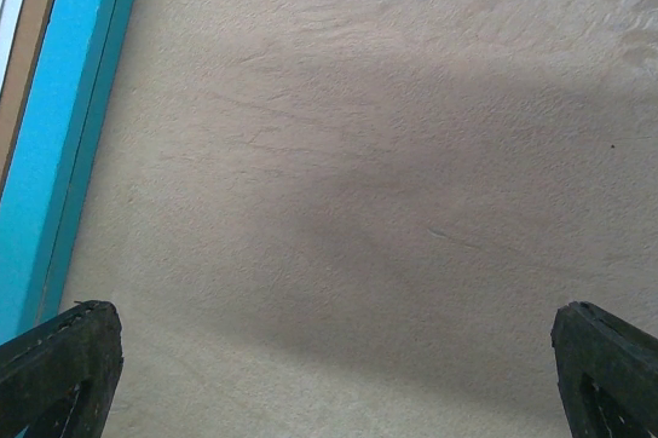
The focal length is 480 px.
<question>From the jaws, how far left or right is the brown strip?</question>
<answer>11.6 centimeters left, roughly.</answer>
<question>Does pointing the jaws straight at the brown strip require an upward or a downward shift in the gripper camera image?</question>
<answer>It has to go up to point at the brown strip.</answer>
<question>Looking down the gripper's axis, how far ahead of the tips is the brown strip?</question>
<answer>It's 11.6 centimeters.</answer>
